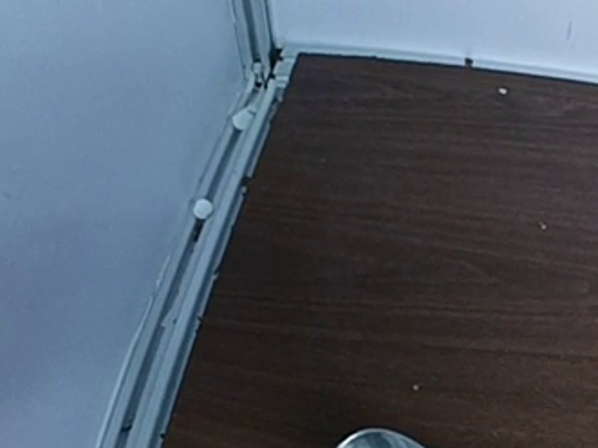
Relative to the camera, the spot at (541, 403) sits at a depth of 35 cm.
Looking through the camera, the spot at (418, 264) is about 43 cm away.
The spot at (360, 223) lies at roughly 46 cm from the camera.
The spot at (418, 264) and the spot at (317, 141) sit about 15 cm from each other.
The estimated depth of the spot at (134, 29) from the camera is 40 cm.
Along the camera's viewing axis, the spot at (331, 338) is 40 cm out.
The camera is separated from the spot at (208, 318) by 42 cm.
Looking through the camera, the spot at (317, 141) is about 51 cm away.
